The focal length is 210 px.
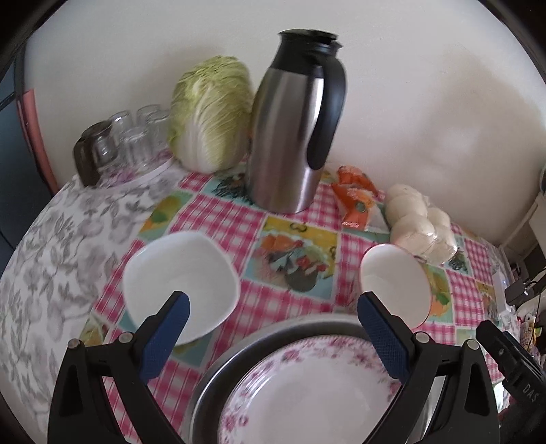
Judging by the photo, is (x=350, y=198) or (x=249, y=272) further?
(x=350, y=198)

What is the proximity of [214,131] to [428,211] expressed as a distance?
399 mm

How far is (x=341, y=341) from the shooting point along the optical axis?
16.8cm

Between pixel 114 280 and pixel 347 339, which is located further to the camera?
pixel 114 280

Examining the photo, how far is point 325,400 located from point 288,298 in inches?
5.12

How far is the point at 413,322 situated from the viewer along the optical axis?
0.182 metres

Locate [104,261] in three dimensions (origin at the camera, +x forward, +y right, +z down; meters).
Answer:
(0.233, -0.246, 0.038)

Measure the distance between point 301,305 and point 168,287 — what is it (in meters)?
0.165

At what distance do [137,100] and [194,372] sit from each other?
642 mm

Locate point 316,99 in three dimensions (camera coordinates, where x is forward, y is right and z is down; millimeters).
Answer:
(208, 52, -161)

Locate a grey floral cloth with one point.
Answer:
(51, 246)

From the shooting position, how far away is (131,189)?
33.0cm

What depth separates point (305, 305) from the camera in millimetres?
244

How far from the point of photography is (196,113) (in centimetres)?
25.3

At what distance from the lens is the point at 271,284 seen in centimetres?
25.5

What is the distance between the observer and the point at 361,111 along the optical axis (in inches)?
13.83

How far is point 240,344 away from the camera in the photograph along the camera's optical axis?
0.153 meters

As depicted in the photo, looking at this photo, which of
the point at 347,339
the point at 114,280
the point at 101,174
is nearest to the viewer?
the point at 347,339
